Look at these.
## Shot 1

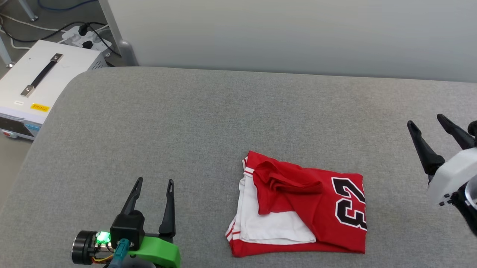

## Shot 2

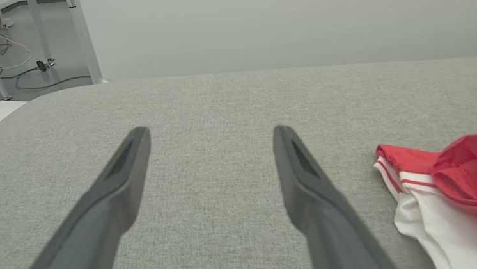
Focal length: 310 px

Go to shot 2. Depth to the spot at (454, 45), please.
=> 26.4 inches
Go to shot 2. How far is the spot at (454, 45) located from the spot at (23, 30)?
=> 98.2 inches
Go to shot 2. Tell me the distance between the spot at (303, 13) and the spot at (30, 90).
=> 49.4 inches
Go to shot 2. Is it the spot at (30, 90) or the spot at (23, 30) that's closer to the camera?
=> the spot at (30, 90)
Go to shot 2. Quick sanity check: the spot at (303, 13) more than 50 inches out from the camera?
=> no
